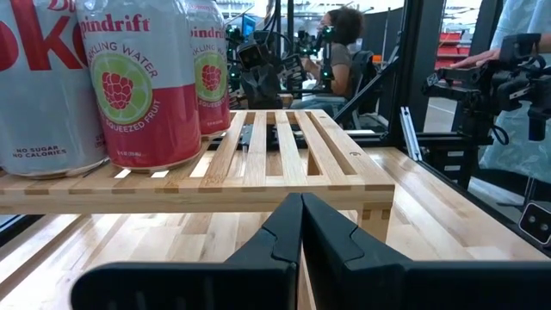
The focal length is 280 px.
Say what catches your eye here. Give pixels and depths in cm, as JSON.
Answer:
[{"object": "silver can", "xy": [39, 86], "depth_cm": 16.1}, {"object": "pink-and-white can", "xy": [142, 86], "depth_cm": 16.8}]

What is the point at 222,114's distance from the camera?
0.270 metres

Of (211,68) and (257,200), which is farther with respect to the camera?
(211,68)

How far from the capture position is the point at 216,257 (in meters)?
0.362

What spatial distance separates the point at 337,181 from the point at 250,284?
0.504ft

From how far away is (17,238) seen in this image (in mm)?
397

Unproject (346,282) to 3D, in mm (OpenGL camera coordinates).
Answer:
(14, -26, -58)

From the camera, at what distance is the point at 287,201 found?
95 millimetres

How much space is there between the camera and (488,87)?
2.386 ft

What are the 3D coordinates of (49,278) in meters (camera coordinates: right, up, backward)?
(-0.269, -0.143, -0.325)

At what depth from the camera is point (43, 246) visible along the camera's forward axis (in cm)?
37.8

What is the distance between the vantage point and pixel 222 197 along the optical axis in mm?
177

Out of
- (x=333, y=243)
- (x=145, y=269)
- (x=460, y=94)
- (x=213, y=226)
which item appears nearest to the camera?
(x=145, y=269)

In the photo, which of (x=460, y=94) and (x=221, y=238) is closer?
(x=221, y=238)

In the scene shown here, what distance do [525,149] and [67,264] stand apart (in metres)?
2.732

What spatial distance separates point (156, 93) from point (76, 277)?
0.950 ft

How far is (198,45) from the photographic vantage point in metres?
0.230

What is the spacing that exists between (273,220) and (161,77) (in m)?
0.134
